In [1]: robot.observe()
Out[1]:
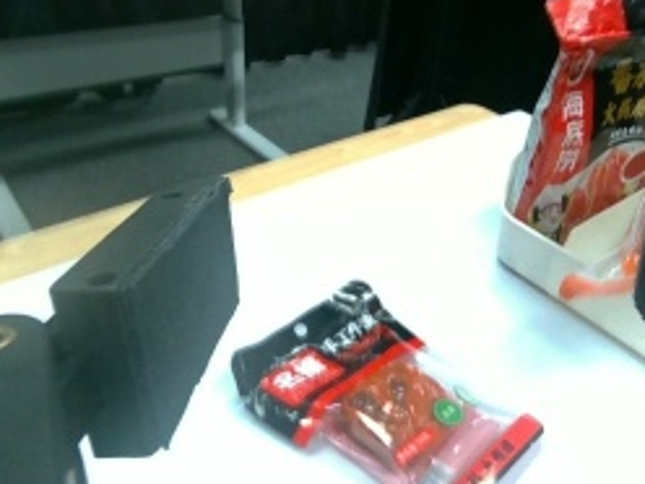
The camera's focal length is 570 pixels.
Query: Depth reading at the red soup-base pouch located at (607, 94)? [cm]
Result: 37.1
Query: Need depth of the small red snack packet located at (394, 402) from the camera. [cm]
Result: 30.8
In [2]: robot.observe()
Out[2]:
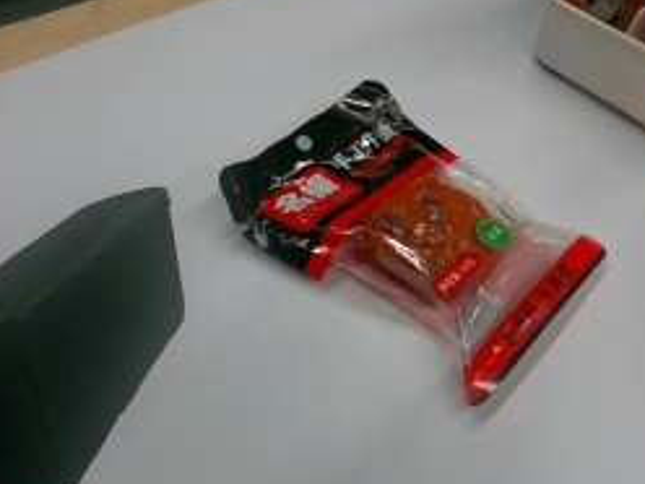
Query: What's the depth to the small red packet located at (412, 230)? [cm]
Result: 24.2
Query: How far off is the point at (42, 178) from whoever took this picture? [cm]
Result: 28.8
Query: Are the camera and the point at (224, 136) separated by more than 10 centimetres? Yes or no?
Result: yes
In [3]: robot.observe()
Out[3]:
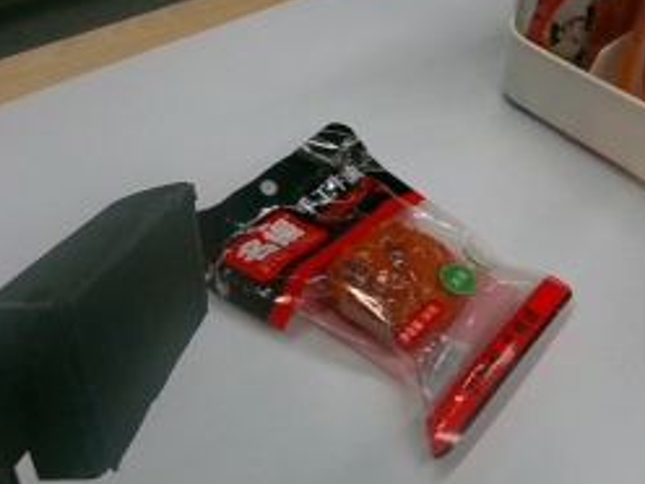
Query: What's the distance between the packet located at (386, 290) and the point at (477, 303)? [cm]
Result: 4.1
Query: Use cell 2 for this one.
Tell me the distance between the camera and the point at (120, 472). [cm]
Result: 20.1
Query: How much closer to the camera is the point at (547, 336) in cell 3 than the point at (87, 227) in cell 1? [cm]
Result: 23.2
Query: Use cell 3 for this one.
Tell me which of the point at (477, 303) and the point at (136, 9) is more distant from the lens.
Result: point at (136, 9)
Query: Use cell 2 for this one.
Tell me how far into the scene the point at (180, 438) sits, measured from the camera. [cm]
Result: 20.8
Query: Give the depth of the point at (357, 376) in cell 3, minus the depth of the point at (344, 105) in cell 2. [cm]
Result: -6.0
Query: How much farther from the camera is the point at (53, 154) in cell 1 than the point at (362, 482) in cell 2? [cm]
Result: 169.9
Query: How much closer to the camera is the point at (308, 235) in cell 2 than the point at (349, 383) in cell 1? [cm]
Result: 7.4
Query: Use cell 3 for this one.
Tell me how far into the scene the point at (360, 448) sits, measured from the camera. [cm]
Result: 21.6
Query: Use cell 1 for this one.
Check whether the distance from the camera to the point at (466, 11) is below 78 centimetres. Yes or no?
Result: no
